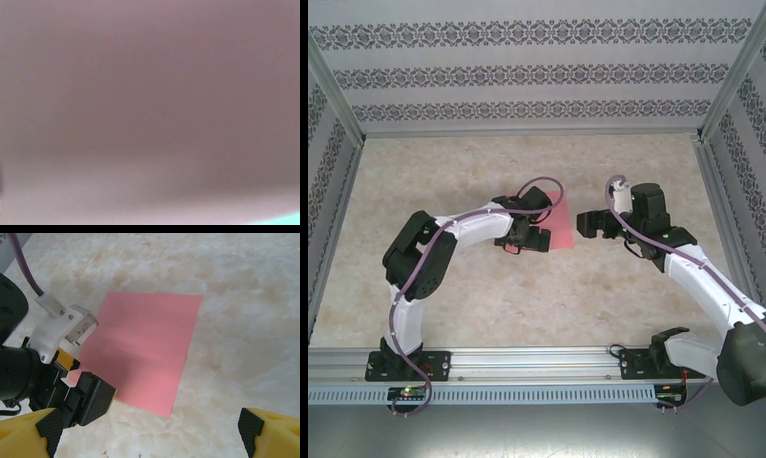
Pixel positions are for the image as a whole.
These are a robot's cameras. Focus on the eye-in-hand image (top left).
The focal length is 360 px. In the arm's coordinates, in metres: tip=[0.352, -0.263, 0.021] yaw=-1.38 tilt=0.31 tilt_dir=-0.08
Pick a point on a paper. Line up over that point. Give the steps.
Paper: pixel (170, 22)
Spot straight below the gripper: (164, 178)
Offset right in the picture ≈ 0.001 m
Offset up in the picture ≈ 0.044 m
Picture right, in the arm's axes = (cos(yaw), sin(yaw)) = (cos(-1.38), sin(-1.38)) = (0.190, -0.982)
Picture up, in the arm's axes = (-sin(yaw), cos(yaw)) = (0.982, 0.190)
Move = offset right × picture right + offset up × picture up = 0.001 × (0.190, -0.982) + 0.044 × (0.982, 0.190) = (0.043, 0.007) m
Goal = tip + move = (0.352, -0.263) + (0.043, 0.007) = (0.395, -0.256) m
Length of the move = √(0.043² + 0.007²) = 0.044 m
Lined up to begin with (within 0.02 m)? 0.044 ≥ 0.02, so no
